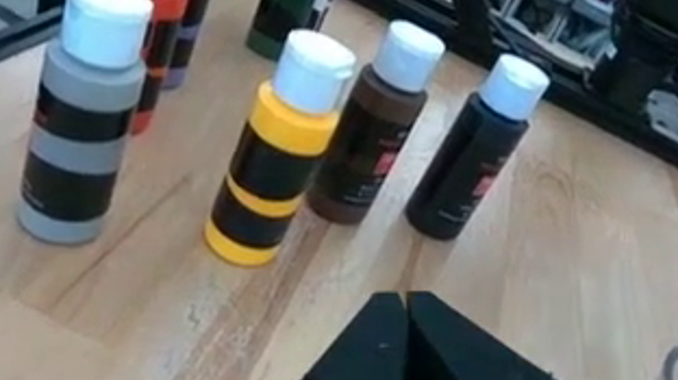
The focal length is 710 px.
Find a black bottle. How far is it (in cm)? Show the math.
Location: (476, 148)
Endpoints: (426, 236), (527, 62)
Apparent size = sqrt((527 - 426)^2 + (236 - 62)^2) = 201 px
Real size: about 10.3 cm
Distance from the camera = focal length * real size / apparent size = 710 * 10.3 / 201 = 36.4 cm
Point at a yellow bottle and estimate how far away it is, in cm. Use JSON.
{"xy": [274, 150], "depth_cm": 26.8}
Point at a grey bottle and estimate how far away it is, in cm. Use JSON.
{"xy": [81, 114], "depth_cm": 23.6}
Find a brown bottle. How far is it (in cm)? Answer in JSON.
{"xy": [372, 124], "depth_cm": 31.8}
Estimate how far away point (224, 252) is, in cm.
29.8
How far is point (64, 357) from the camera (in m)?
0.232
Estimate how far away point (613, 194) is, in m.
0.514
